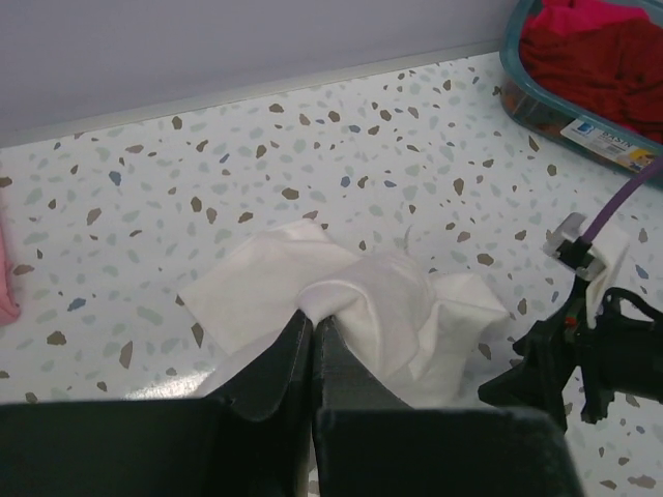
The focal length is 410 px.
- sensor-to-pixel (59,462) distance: 0.03 m.
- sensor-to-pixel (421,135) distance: 0.55 m.
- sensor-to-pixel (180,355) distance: 0.42 m.
